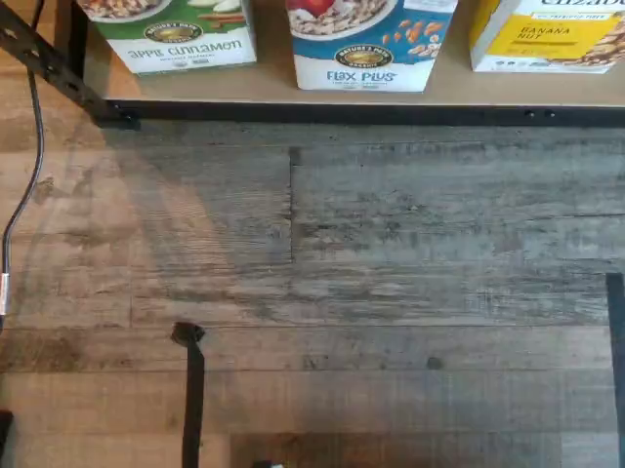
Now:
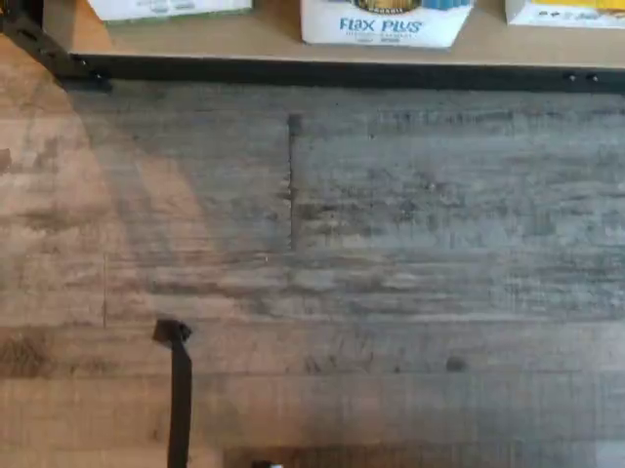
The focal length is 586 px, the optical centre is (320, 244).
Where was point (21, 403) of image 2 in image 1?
[59, 394]
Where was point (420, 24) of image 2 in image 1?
[393, 75]
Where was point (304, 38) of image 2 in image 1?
[299, 86]
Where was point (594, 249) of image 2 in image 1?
[557, 262]
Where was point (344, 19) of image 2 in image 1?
[330, 72]
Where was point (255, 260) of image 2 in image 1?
[260, 272]
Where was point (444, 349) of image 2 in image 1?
[425, 350]
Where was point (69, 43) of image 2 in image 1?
[105, 91]
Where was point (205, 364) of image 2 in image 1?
[216, 361]
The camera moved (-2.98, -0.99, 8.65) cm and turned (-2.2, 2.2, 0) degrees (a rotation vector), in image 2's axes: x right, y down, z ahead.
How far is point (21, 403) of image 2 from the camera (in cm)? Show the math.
Match in image 1: (59, 394)
Lens distortion: small
With the camera's turn undone = (59, 394) rotated by (2.2, -2.2, 0) degrees = (34, 373)
Disparity in y = 373 − 403 = -30 px
Pixels from centre = 373 − 244 = 129 px
Depth = (focal length × move down − pixels from centre × move ahead) / disparity = (586 × (-0.99) − 129 × 8.65) / (-30) = (-580.14 − 1115.85) / (-30) = -1695.99 / (-30) = 56.5 cm
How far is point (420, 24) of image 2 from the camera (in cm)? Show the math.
Match in image 1: (393, 75)
Lens distortion: small
With the camera's turn undone = (393, 75) rotated by (2.2, -2.2, 0) degrees = (371, 51)
Disparity in x = 371 − 420 = -49 px
Pixels from centre = 371 − 320 = 51 px
Depth = (focal length × move right − pixels from centre × move ahead) / disparity = (586 × (-2.98) − 51 × 8.65) / (-49) = (-1746.28 − 441.15) / (-49) = -2187.43 / (-49) = 44.6 cm
